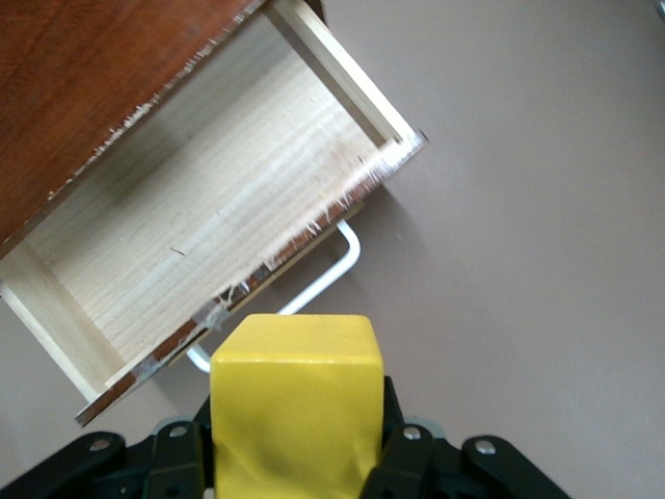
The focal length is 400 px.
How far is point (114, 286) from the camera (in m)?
0.360
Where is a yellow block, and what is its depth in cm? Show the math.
Pixel: (296, 379)
Opposite edges: (211, 406), (381, 406)
Size in pixels = 381 - 211 = 170 px
Physical size ≈ 5.0 cm
Depth = focal length · physical size / size in pixels = 400 · 5.0 / 170 = 11.8 cm
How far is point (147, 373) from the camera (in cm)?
30.1
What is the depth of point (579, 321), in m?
0.441
